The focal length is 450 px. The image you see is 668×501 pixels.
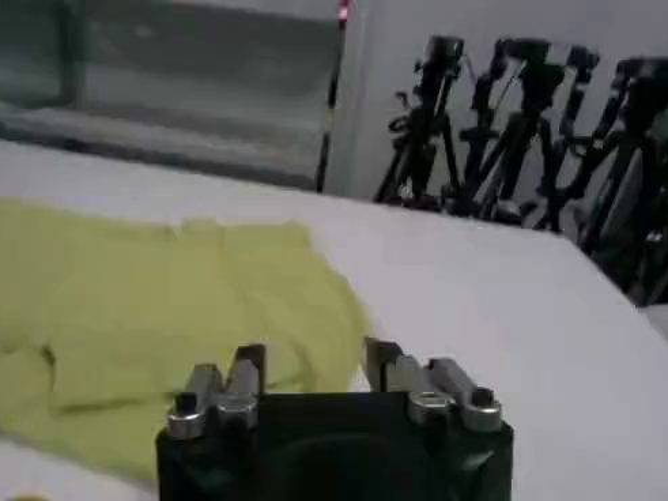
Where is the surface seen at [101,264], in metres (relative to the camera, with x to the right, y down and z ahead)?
(-0.228, 0.014, 0.427)

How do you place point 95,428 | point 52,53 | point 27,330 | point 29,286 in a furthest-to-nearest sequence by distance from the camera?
1. point 52,53
2. point 29,286
3. point 27,330
4. point 95,428

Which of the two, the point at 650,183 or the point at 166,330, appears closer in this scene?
the point at 166,330

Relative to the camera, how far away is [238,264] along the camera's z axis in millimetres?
467

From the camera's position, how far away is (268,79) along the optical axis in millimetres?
1434

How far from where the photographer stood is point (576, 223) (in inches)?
57.51

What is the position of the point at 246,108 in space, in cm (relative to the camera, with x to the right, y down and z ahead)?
(-28.8, -46.6, 147.3)

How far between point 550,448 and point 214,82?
143.9 cm

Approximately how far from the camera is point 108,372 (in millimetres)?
295

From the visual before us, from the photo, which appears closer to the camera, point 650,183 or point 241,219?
point 241,219

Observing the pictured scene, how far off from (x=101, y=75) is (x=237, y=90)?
47.2cm

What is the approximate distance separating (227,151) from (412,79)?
0.72 metres

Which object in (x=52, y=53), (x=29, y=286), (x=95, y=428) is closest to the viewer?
(x=95, y=428)

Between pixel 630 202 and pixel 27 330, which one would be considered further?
pixel 630 202

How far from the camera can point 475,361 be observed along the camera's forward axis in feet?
1.23

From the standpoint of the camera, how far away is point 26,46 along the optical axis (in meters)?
1.26

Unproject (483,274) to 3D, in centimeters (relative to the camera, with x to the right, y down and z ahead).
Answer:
(17.3, 2.8, 53.2)

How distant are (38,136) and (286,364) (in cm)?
144.1

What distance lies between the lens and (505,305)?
46.9 cm

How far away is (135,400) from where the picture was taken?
0.28 meters

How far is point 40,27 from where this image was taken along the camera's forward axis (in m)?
1.30

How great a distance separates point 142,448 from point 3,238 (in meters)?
0.33

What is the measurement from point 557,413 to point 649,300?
3.730 feet
